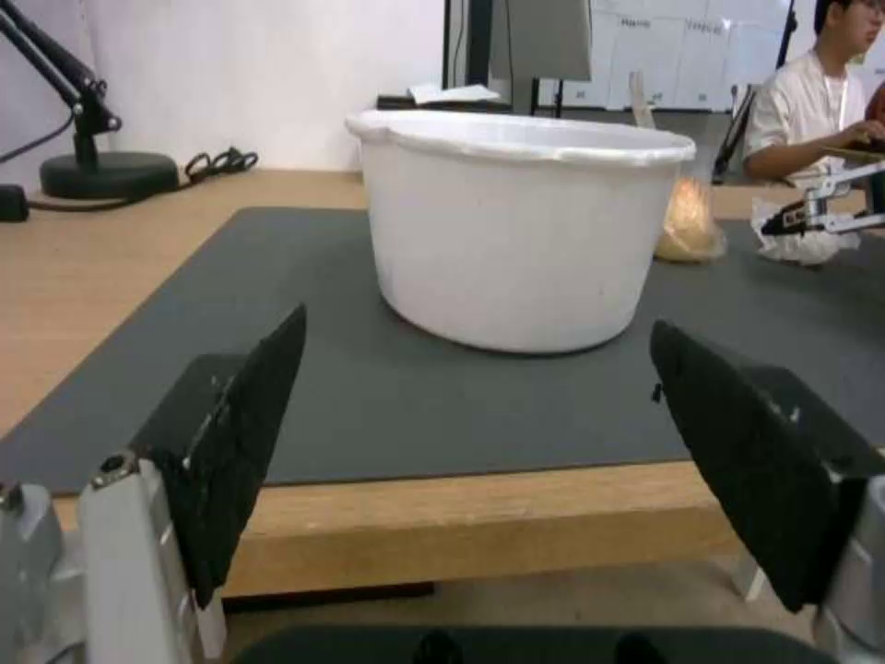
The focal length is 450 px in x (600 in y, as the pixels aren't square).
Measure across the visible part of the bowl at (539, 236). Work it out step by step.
Actual size ≈ 18.4 cm
Edge pixels: (368, 221), (653, 246)
Apparent size = √((653 - 368)² + (246 - 221)²) = 286 px
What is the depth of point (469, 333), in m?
0.28
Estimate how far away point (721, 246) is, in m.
0.43
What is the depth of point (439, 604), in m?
1.10
